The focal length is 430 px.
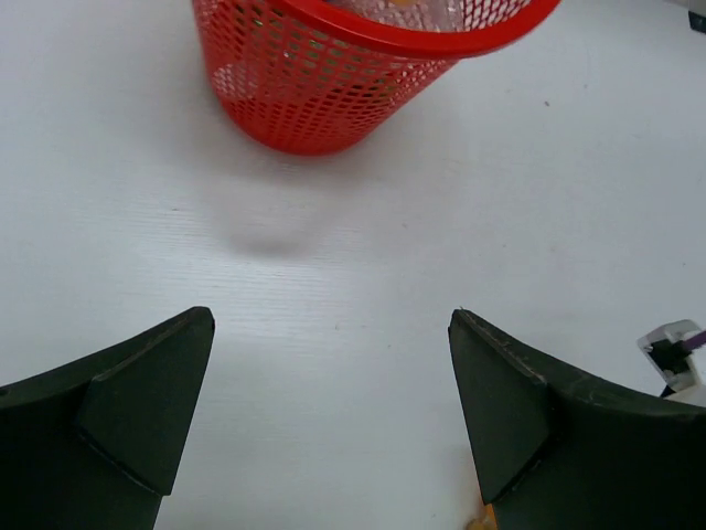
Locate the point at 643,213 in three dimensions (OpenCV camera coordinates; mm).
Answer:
(365, -68, 523)

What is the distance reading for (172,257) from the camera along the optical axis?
356 mm

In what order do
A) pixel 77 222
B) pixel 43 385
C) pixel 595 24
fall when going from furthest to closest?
pixel 595 24, pixel 77 222, pixel 43 385

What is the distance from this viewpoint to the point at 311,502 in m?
0.355

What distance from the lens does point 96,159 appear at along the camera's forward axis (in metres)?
0.352

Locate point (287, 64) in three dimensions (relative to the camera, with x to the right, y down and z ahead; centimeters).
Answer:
(-3.5, -12.3, 26.0)

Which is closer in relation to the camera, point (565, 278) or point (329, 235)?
point (329, 235)

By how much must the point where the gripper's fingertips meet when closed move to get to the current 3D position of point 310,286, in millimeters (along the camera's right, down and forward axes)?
(-25, -1, 237)

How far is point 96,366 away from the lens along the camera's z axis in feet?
0.301

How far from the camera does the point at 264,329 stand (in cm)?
36.8

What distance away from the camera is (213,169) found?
379 millimetres

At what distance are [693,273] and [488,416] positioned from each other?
0.577 meters

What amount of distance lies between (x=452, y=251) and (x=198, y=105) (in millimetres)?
276

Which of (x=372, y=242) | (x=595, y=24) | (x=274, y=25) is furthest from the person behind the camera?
(x=595, y=24)

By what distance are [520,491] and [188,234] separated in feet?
1.079

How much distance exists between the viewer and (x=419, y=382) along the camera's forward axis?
1.314 ft

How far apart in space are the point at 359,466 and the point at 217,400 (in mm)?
134

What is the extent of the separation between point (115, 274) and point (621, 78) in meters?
0.634

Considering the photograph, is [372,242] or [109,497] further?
[372,242]

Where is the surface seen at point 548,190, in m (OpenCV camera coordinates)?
(0.230, -0.089, 0.485)

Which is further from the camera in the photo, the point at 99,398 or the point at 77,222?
the point at 77,222

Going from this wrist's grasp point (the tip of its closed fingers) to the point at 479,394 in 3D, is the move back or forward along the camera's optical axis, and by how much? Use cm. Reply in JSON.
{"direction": "back", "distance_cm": 3.2}

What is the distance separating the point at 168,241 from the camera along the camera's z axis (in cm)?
35.8

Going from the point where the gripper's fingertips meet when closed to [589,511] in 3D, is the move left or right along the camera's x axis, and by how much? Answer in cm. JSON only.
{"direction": "right", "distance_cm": 4.5}

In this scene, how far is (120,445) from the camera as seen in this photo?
0.091 m

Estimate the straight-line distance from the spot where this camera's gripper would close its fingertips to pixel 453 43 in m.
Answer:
0.154

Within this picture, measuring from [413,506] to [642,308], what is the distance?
349 mm
